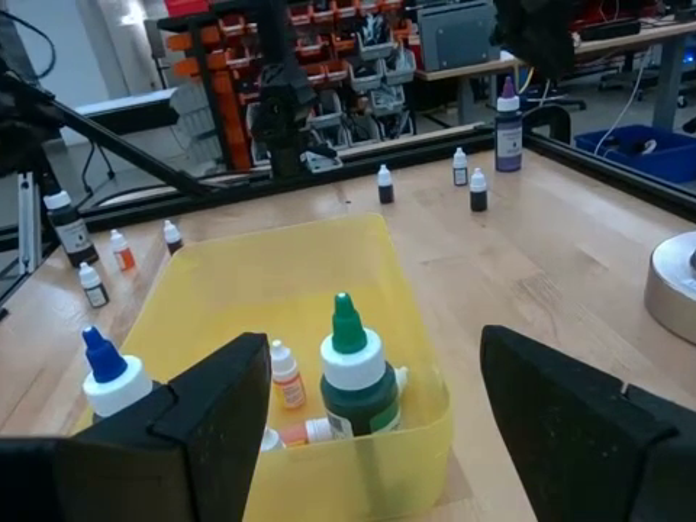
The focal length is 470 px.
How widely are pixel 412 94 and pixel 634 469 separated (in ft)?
7.150

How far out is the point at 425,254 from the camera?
1.547 ft

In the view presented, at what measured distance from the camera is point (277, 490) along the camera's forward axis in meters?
0.208

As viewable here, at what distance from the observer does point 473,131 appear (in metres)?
0.771

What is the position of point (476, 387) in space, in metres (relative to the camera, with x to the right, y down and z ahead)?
(0.082, 0.081, 0.303)

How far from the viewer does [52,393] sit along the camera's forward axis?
0.361 m

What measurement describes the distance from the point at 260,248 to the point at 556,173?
402mm

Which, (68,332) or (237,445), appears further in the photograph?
(68,332)

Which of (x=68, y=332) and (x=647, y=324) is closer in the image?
(x=647, y=324)

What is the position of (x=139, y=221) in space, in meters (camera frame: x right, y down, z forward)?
(-0.314, -0.060, 0.694)

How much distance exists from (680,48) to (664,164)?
0.575 meters

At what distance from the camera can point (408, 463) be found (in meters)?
0.206

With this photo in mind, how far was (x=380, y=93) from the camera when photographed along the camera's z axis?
1.984 m

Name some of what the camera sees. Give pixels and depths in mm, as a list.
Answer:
- blue-capped bottle (115, 384): 205 mm
- green-capped bottle (348, 380): 194 mm

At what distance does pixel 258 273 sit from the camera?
430 millimetres

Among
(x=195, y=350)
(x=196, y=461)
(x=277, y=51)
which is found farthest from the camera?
(x=277, y=51)

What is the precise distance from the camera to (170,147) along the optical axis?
350.9 centimetres

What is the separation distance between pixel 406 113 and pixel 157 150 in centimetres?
225.4
